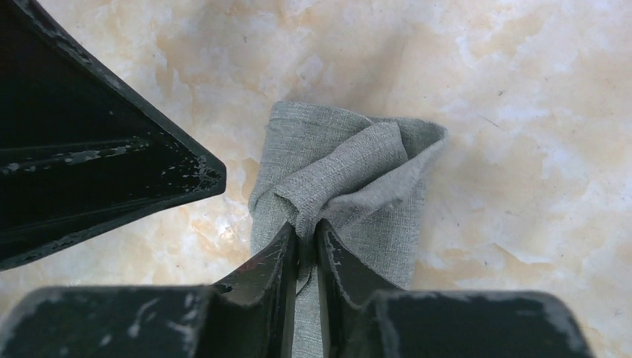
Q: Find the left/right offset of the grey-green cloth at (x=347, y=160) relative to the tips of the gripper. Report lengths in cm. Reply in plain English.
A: The side-to-side move that centers the gripper on the grey-green cloth at (x=347, y=160) is 1.9 cm right.
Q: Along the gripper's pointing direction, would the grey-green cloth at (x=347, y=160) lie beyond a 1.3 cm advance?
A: yep
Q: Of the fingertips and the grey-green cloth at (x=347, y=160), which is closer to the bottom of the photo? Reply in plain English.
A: The fingertips are closer to the bottom edge than the grey-green cloth at (x=347, y=160).
